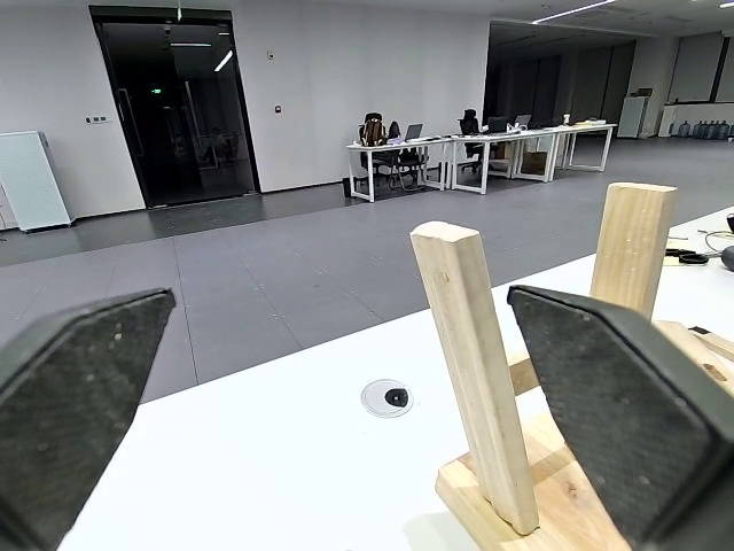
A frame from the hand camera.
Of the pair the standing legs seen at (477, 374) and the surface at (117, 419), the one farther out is the standing legs seen at (477, 374).
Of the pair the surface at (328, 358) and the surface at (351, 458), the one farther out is the surface at (328, 358).
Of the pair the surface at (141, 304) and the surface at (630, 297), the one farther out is the surface at (630, 297).
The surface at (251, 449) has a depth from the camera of three hundred fifty-five millimetres.
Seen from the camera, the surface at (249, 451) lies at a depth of three hundred fifty-two millimetres.
